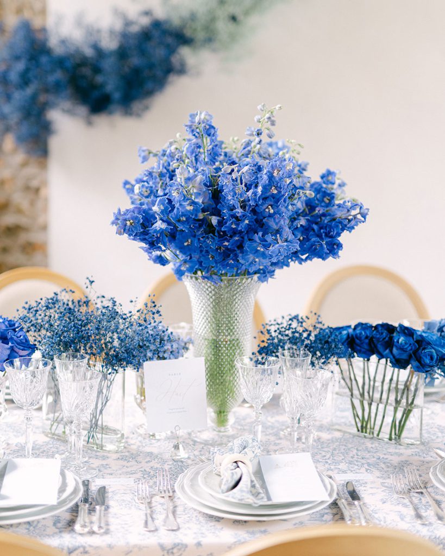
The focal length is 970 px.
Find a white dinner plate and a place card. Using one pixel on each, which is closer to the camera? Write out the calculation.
White dinner plate: pixel (242, 510), depth ≈ 169.7 cm
Place card: pixel (175, 394), depth ≈ 199.0 cm
Comparison: 169.7 < 199.0
Closer: white dinner plate
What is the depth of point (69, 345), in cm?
197.8
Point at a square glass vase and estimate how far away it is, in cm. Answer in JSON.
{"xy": [379, 401], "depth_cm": 208.2}
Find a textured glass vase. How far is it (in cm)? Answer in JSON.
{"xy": [221, 336], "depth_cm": 205.6}
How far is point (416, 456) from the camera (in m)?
1.987
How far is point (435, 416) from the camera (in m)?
2.219
